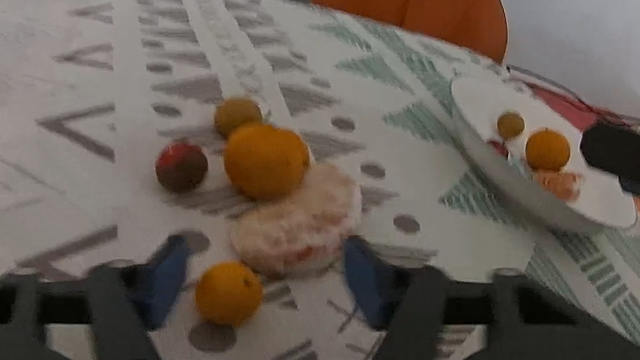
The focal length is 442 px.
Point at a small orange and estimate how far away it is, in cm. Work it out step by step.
Location: (229, 300)
Edge pixels: (194, 289), (262, 299)
Span in the image = √((262 - 194)² + (299 - 289)²) = 69 px
Physical span ≈ 2.5 cm
Distance = focal length · physical span / span in the image = 442 · 2.5 / 69 = 16.0 cm
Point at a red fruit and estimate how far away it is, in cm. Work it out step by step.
Location: (182, 167)
Edge pixels: (162, 186), (200, 147)
Span in the image = √((200 - 162)² + (186 - 147)²) = 54 px
Physical span ≈ 2.6 cm
Distance = focal length · physical span / span in the image = 442 · 2.6 / 54 = 21.3 cm
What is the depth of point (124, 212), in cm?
18.9
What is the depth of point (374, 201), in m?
0.250
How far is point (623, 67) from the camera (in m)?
0.765
